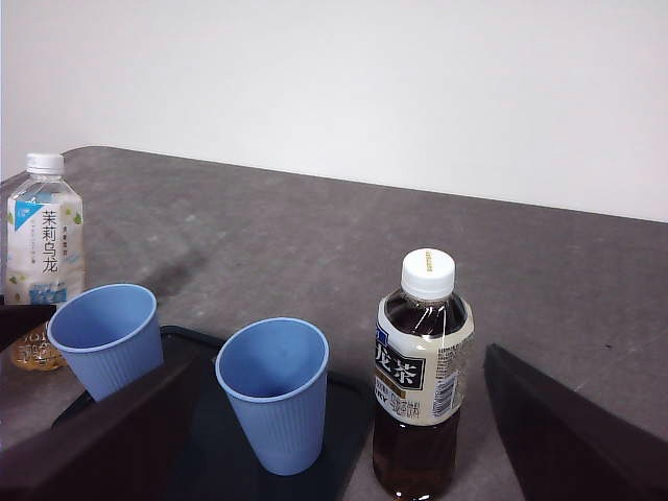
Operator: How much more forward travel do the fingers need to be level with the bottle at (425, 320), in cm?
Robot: 13.8
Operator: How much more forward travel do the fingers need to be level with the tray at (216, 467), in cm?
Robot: 19.5
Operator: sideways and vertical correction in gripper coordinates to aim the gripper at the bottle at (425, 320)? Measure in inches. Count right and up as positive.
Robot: 1.9, -2.6
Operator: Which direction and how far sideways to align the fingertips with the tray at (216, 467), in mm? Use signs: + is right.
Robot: -104
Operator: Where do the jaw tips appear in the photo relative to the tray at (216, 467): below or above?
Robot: above
